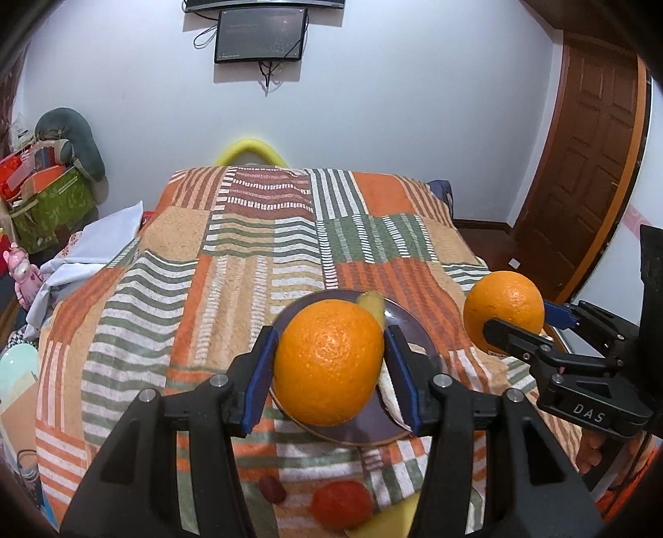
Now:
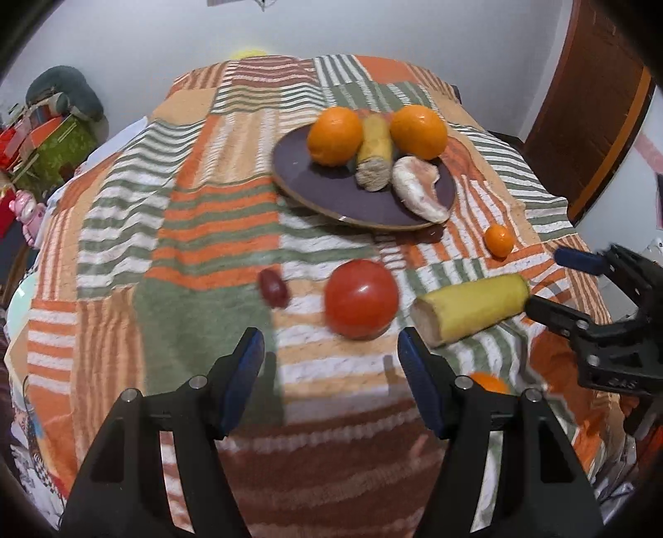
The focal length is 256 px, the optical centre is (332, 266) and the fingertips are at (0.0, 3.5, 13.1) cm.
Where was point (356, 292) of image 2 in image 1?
[341, 505]
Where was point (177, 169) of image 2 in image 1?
[170, 337]
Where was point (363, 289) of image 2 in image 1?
[346, 503]
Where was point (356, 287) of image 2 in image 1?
[341, 501]
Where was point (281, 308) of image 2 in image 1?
[279, 502]
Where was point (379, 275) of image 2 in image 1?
[359, 496]
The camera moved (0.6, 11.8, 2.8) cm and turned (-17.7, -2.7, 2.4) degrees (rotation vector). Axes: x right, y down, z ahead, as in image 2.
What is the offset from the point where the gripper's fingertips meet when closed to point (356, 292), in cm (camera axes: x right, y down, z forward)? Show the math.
Same point in image 1: (341, 505)
Lens distortion: too large to triangulate
Depth by eye ≈ 14.0 cm
Right of the camera = (x - centre x) × depth / focal length = (356 - 332) × 14.0 / 256 = 1.3 cm
Down from the camera = (y - centre y) × depth / focal length = (292 - 266) × 14.0 / 256 = 1.4 cm
From the fingertips = (right, down, depth) - fingertips = (1.3, 1.4, 14.0) - (0.0, 3.5, 13.1) = (1.3, -2.1, 0.9) cm
If I closed now, would that point be between the fingertips? maybe
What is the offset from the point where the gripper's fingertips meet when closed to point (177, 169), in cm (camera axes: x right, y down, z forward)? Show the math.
Same point in image 1: (170, 337)
Lens distortion: too large to triangulate
Depth by eye ≈ 22.9 cm
Right of the camera ≈ -17.2 cm
Down from the camera ≈ -10.8 cm
From the fingertips = (right, down, depth) - fingertips = (-17.2, -10.8, 22.9) - (0.0, 3.5, 13.1) = (-17.2, -14.3, 9.8) cm
If I closed now, would that point be between the fingertips? no
